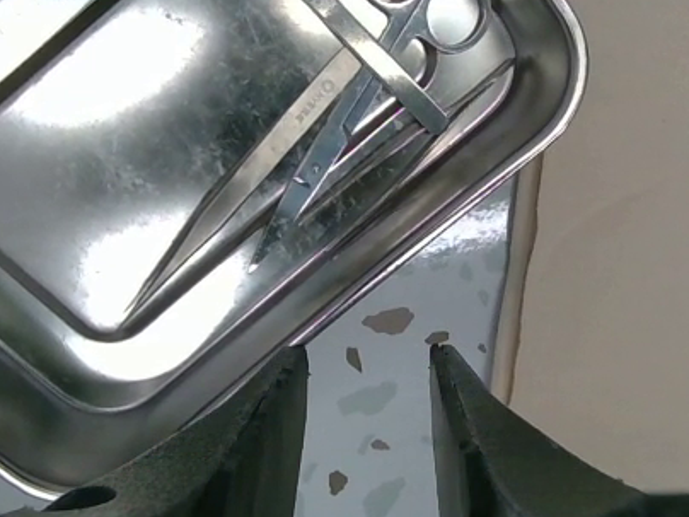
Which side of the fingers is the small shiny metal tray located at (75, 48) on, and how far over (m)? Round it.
0.10 m left.

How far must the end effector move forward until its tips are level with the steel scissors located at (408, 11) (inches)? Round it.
5 in.

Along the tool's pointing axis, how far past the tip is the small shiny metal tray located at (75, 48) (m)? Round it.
0.12 m.

